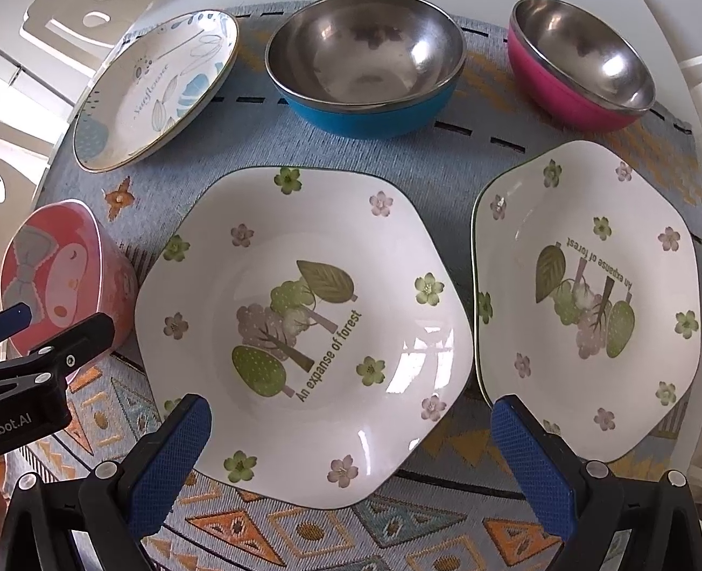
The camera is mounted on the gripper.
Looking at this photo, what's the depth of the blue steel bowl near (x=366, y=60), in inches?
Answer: 7.4 inches.
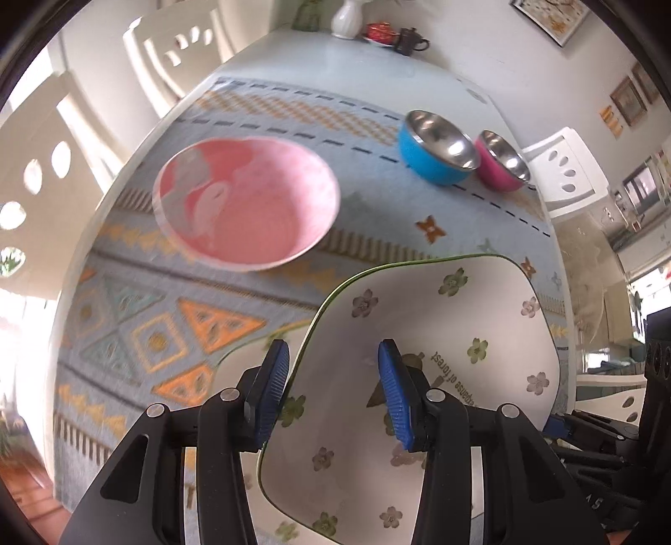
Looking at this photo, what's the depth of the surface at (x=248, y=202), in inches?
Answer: 9.6 inches.
